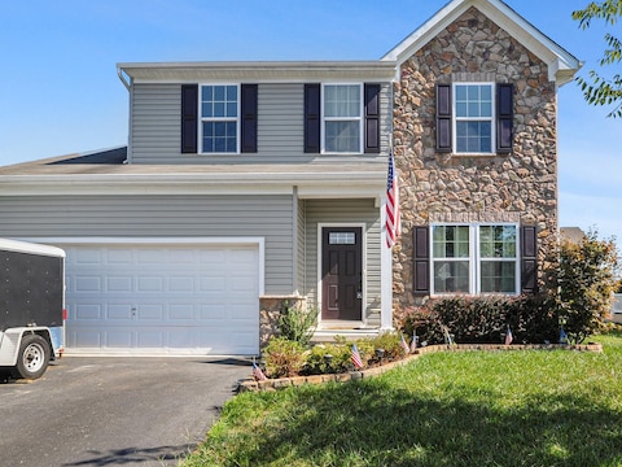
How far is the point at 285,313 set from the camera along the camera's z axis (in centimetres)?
1029

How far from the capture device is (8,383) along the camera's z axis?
336 inches

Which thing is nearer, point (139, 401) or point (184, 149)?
point (139, 401)

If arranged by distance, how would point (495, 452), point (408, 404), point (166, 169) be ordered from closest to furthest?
point (495, 452) < point (408, 404) < point (166, 169)

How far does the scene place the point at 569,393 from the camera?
21.2 ft

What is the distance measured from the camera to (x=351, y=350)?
7891mm

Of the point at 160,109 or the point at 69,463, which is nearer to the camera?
the point at 69,463

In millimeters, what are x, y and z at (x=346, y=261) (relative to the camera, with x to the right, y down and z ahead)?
(837, 650, 12398)

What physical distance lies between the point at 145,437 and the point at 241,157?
8023 mm

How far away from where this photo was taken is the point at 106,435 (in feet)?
19.1

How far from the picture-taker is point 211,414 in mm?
6476

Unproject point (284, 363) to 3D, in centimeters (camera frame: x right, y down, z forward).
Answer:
(-37, 186, 761)

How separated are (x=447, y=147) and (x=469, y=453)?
347 inches

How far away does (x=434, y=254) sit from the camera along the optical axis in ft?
40.3

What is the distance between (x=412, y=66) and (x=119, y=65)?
689 cm

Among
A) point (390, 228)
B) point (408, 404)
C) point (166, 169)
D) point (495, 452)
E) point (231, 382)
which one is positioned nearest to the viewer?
point (495, 452)

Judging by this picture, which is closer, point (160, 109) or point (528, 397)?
point (528, 397)

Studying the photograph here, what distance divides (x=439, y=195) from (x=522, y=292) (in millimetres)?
2909

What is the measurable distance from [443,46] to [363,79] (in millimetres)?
2090

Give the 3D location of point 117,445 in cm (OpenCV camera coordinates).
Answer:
(-196, 215, 550)

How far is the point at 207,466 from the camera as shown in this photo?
485 cm

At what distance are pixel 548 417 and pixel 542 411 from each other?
172 mm

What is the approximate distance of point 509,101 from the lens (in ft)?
40.3
